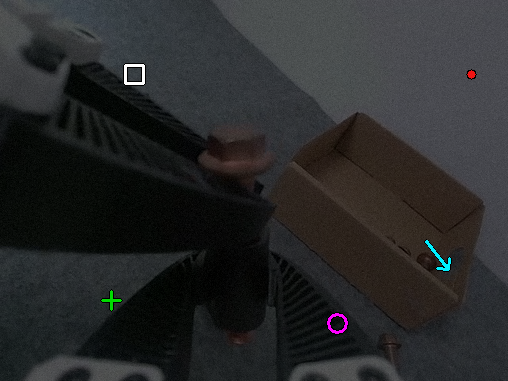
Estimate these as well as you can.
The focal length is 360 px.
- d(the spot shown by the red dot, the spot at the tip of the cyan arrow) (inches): 9.0
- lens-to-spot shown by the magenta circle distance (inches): 3.5
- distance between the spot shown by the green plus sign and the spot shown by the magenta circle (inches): 8.6
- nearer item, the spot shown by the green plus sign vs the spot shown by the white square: spot shown by the green plus sign
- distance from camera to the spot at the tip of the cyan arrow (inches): 14.6
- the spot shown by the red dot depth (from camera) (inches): 16.5
